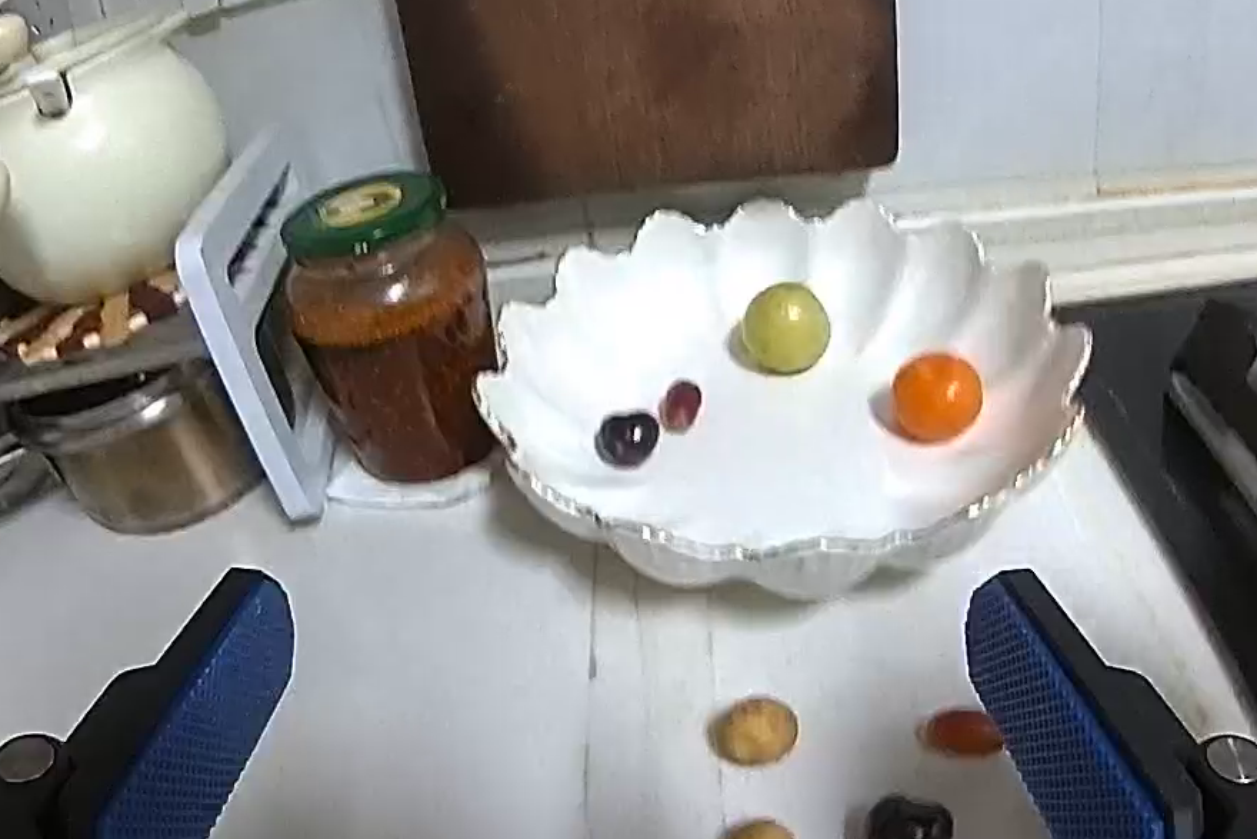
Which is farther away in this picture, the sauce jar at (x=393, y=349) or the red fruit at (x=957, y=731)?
the sauce jar
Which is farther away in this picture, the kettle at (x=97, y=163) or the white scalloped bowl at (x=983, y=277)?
the white scalloped bowl
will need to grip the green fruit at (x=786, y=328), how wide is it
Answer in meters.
0.051 meters
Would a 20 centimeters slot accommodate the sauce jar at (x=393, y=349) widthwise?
yes
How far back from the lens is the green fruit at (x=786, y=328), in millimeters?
457 millimeters
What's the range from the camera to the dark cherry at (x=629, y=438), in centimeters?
42.0 centimeters
